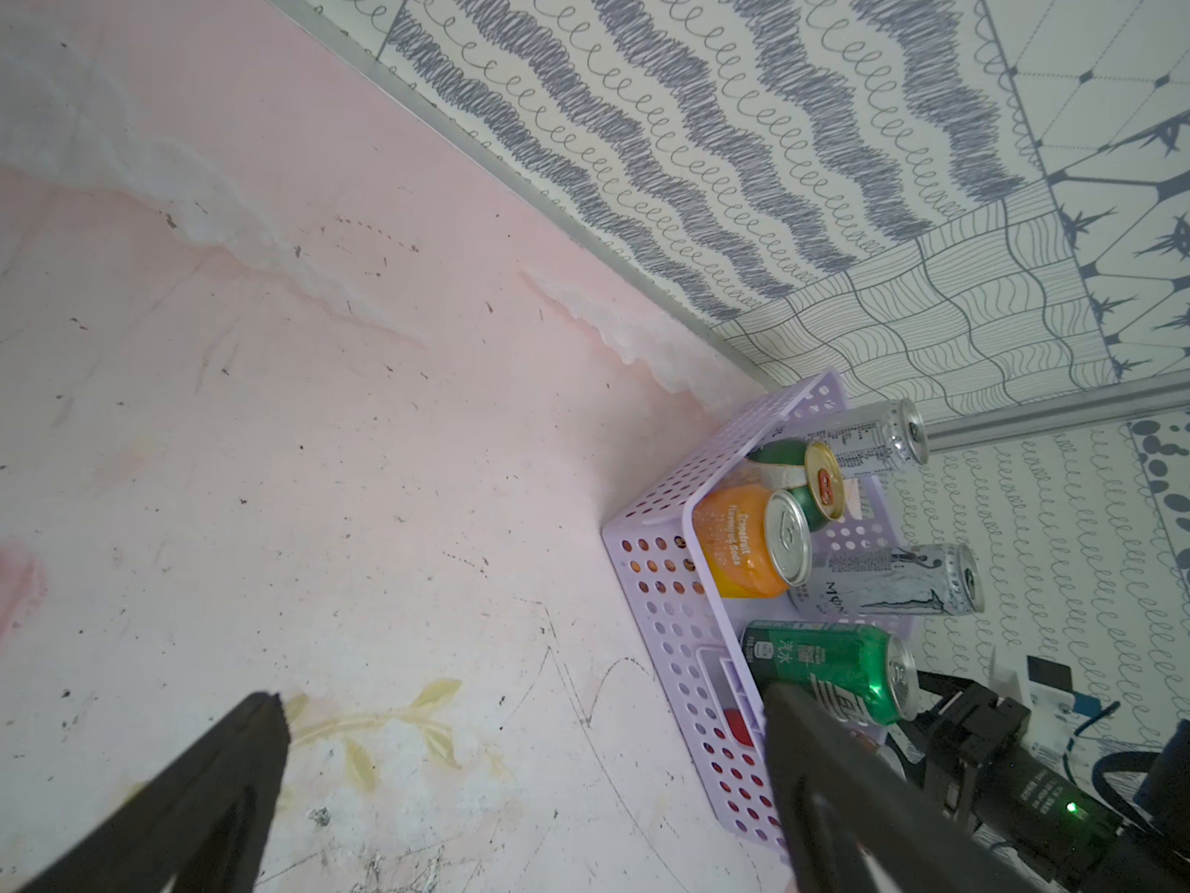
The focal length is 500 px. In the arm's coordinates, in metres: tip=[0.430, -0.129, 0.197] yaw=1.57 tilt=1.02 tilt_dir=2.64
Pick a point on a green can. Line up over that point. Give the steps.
Green can: at (847, 661)
Going straight down, the gripper lands at: (283, 678)
Gap right in the image ≈ 0.344 m
Gap up in the image ≈ 0.001 m
Image right, in the arm's axes = (cos(yaw), sin(yaw)) = (cos(1.57), sin(1.57)) = (0.001, 1.000)
Image up, in the arm's axes = (-sin(yaw), cos(yaw)) = (-1.000, 0.001)
Move = gap right · image right + gap up · image up = 0.344 · (0.001, 1.000) + 0.001 · (-1.000, 0.001) = (-0.001, 0.344) m
New position = tip + move = (0.430, -0.129) + (-0.001, 0.344) = (0.429, 0.215) m
Length of the move = √((-0.001)² + 0.344²) = 0.344 m
Lined up before moving (within 0.02 m)? 0.344 ≥ 0.02, so no
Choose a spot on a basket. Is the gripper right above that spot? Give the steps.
Basket: at (689, 624)
Going straight down, the gripper lands at: (283, 678)
Gap right in the image ≈ 0.239 m
Gap up in the image ≈ 0.024 m
Image right, in the arm's axes = (cos(yaw), sin(yaw)) = (cos(1.57), sin(1.57)) = (0.001, 1.000)
Image up, in the arm's axes = (-sin(yaw), cos(yaw)) = (-1.000, 0.001)
Move = gap right · image right + gap up · image up = 0.239 · (0.001, 1.000) + 0.024 · (-1.000, 0.001) = (-0.024, 0.239) m
New position = tip + move = (0.430, -0.129) + (-0.024, 0.239) = (0.406, 0.110) m
Length of the move = √((-0.024)² + 0.239²) = 0.240 m
Lined up (within 0.02 m)? 0.240 ≥ 0.02, so no
